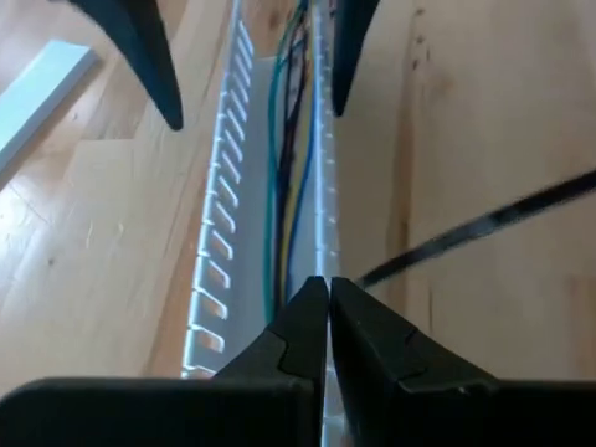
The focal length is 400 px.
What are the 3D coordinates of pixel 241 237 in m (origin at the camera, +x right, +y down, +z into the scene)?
(-0.029, 0.007, 0.206)

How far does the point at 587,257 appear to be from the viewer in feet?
0.553

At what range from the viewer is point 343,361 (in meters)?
0.087

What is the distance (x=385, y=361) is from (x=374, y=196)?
14.7 centimetres

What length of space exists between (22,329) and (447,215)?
0.742 ft

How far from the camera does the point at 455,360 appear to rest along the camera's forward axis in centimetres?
6.3

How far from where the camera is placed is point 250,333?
182 millimetres

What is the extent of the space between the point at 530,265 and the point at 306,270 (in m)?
0.097

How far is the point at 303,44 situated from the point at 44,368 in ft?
0.788

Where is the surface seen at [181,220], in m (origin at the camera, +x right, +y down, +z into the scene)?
(-0.064, -0.002, 0.220)

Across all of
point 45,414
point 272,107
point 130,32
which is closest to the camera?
point 45,414

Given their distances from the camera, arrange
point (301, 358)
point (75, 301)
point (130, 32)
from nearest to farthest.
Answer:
point (301, 358)
point (130, 32)
point (75, 301)

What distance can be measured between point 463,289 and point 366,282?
0.134 ft

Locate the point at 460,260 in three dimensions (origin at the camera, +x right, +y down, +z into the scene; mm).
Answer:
(72, 16, 179)

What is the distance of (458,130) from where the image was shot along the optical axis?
211mm

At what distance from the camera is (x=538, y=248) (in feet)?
0.573

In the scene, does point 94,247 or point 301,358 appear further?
point 94,247

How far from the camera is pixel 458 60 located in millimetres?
235

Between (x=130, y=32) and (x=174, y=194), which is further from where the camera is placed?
(x=174, y=194)

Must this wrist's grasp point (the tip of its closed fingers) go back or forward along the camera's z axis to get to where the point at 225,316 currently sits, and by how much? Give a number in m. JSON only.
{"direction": "forward", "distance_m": 0.076}

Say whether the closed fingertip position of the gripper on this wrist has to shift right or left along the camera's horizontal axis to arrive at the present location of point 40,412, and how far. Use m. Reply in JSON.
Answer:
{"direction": "left", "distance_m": 0.030}

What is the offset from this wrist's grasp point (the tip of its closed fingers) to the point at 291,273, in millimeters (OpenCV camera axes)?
(-10, 4, 82)

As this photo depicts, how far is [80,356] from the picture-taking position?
0.194m

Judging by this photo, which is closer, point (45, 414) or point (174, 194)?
point (45, 414)

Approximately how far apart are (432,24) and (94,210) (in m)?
0.237

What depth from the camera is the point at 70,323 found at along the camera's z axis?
205mm

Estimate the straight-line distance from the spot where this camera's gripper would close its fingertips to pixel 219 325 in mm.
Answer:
90
